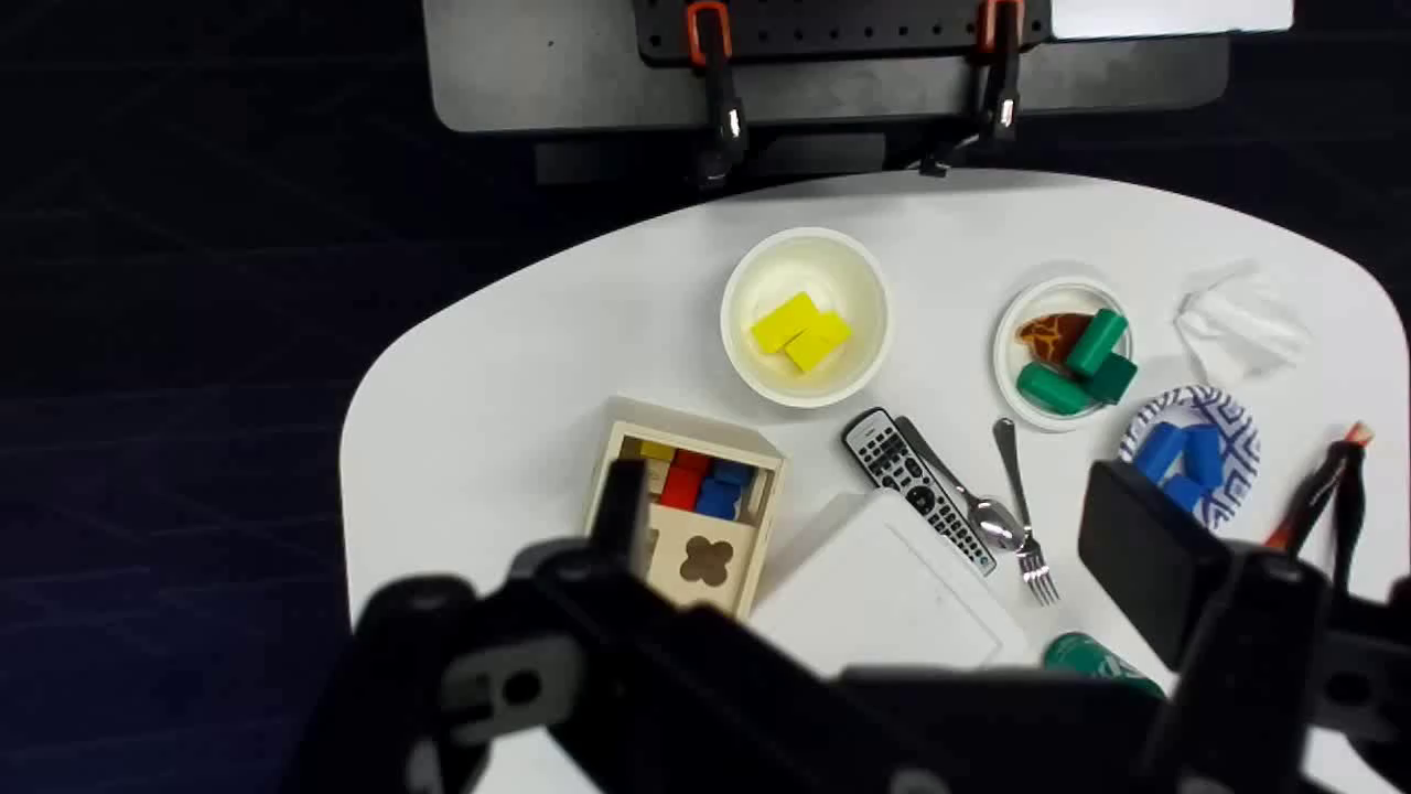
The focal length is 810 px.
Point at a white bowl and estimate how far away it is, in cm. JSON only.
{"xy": [848, 277], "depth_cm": 71.6}
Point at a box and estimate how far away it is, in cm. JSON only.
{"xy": [707, 426], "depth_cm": 70.6}
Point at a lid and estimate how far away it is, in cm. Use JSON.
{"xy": [670, 569], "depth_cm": 66.4}
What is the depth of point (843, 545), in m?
0.693
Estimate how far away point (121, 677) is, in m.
1.395
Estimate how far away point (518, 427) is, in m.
0.712
